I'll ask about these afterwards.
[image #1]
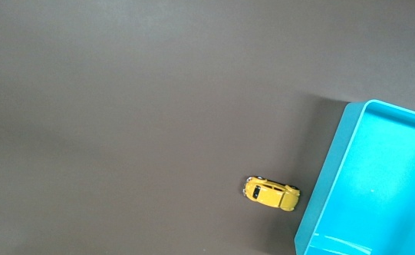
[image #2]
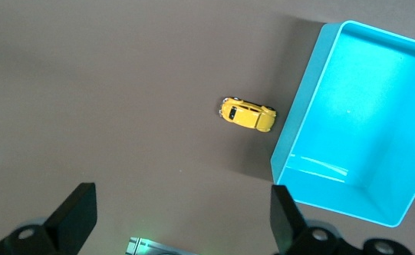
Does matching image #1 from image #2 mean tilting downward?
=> no
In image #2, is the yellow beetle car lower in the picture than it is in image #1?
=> no
